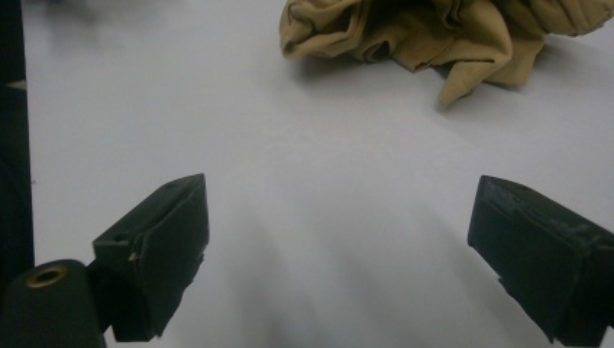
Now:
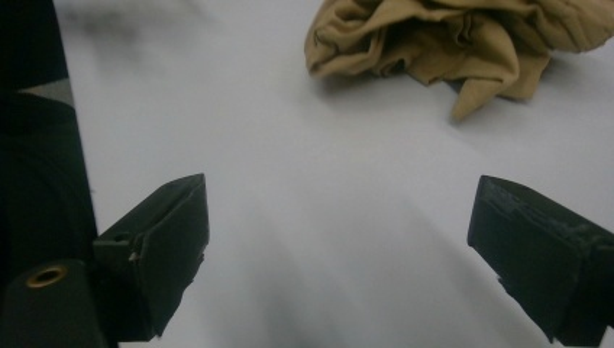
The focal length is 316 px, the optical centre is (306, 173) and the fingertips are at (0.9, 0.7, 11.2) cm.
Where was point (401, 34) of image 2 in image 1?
[385, 16]
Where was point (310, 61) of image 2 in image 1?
[284, 41]
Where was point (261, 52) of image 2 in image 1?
[236, 36]
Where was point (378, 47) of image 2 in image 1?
[359, 26]
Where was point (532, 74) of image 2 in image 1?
[525, 59]
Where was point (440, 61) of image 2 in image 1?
[428, 46]
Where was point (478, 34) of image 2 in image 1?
[468, 13]
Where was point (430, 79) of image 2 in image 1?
[417, 64]
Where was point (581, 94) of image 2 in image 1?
[577, 82]
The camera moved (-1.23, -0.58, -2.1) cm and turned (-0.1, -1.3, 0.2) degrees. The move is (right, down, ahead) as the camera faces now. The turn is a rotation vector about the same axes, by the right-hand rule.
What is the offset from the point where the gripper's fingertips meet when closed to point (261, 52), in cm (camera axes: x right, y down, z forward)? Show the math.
In image 1: (236, 36)
Lens distortion: small
Corrected for the turn = (236, 36) rotated by (0.1, 1.3, -0.2) degrees = (243, 36)
Shift in x = 243 − 261 = -18 px
Pixels from centre = 243 − 306 = -63 px
Depth = (focal length × move right − pixels from centre × move ahead) / shift = (316 × (-1.23) − (-63) × (-2.1)) / (-18) = (-388.68 − 132.3) / (-18) = -520.98 / (-18) = 28.9 cm
Right of the camera = (x − centre x) × depth / focal length = (261 − 306) × 28.9 / 316 = -4.1 cm
Down from the camera = (y − centre y) × depth / focal length = (52 − 173) × 28.9 / 316 = -11.1 cm
Offset = (right, down, depth) − fingertips = (-4.1, -11.1, 28.9) − (0.9, 0.7, 11.2) = (-5.0, -11.8, 17.7) cm
Would closing now pinch that exact spot? no
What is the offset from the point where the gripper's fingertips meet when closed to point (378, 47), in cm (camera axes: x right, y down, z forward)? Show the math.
In image 1: (359, 26)
Lens distortion: small
Corrected for the turn = (359, 26) rotated by (0.1, 1.3, -0.2) degrees = (366, 25)
Shift in y = 25 − 47 = -22 px
Pixels from centre = 25 − 173 = -148 px
Depth = (focal length × move down − pixels from centre × move ahead) / shift = (316 × (-0.58) − (-148) × (-2.1)) / (-22) = (-183.28 − 310.8) / (-22) = -494.08 / (-22) = 22.5 cm
Right of the camera = (x − centre x) × depth / focal length = (378 − 306) × 22.5 / 316 = 5.1 cm
Down from the camera = (y − centre y) × depth / focal length = (47 − 173) × 22.5 / 316 = -9.0 cm
Offset = (right, down, depth) − fingertips = (5.1, -9.0, 22.5) − (0.9, 0.7, 11.2) = (4.2, -9.7, 11.3) cm
Would closing now pinch that exact spot? no
